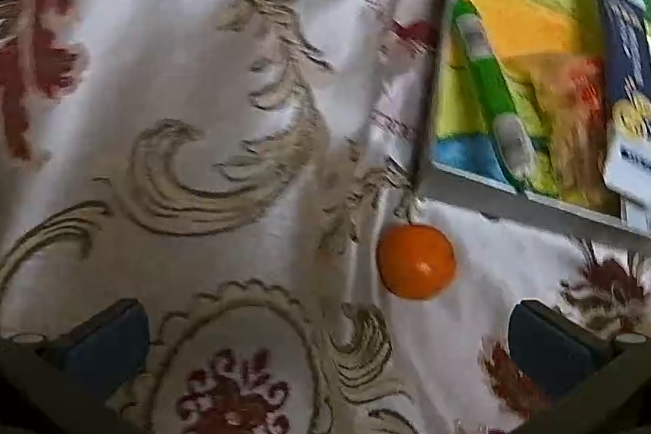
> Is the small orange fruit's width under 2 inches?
Yep.
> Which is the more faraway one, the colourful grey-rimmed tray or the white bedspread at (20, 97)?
The colourful grey-rimmed tray.
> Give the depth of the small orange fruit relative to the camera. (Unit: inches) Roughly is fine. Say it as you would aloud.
Nine inches.
